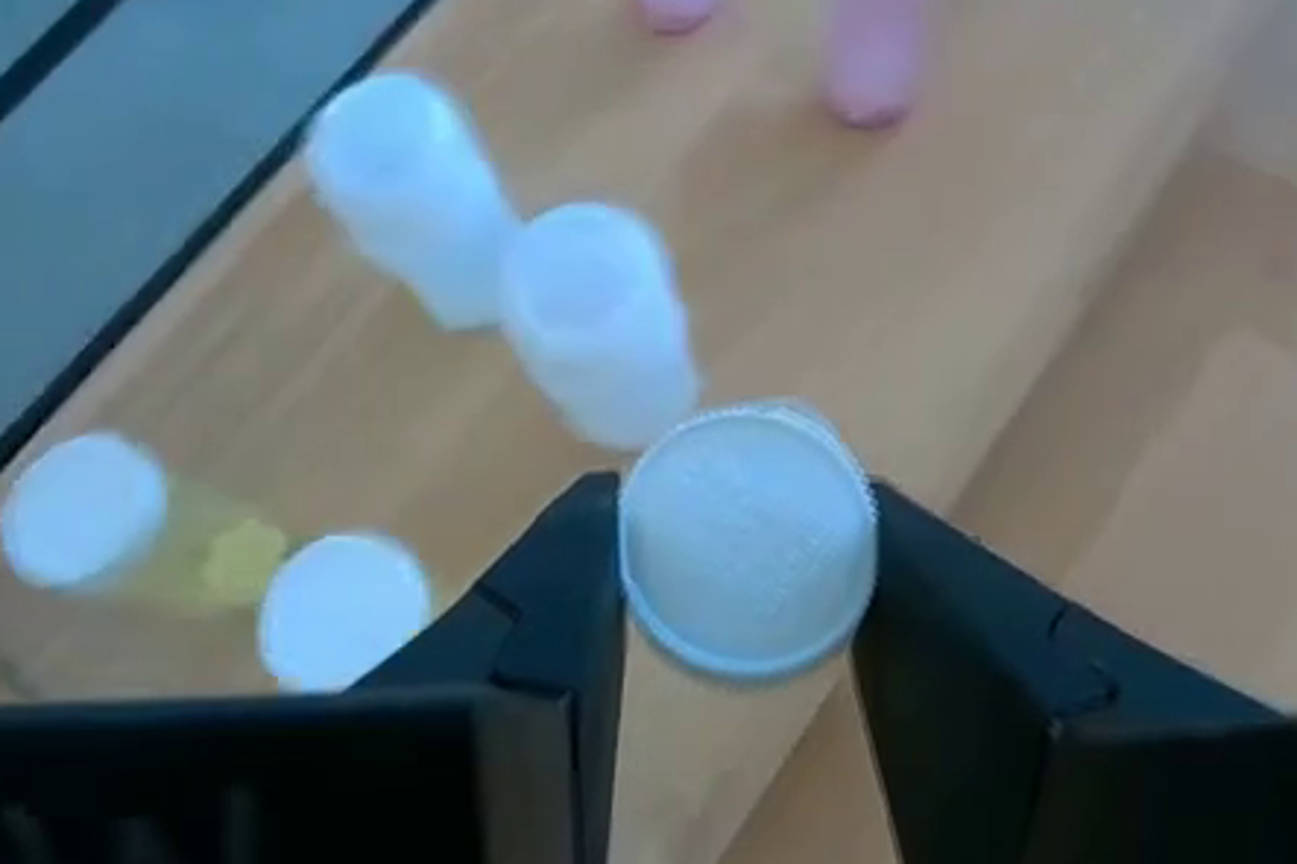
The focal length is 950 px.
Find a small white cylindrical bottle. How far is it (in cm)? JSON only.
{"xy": [408, 185], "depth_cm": 18.7}
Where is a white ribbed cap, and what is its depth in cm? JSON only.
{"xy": [83, 511], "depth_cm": 17.0}
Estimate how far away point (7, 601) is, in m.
0.228
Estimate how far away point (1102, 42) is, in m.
0.243
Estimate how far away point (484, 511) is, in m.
0.221
